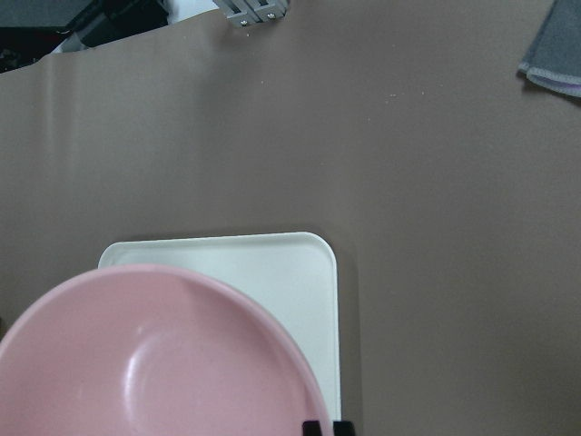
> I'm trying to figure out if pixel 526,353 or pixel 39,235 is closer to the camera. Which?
pixel 526,353
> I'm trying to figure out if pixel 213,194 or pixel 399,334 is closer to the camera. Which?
pixel 399,334
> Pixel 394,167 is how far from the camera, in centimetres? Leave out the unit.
38.9
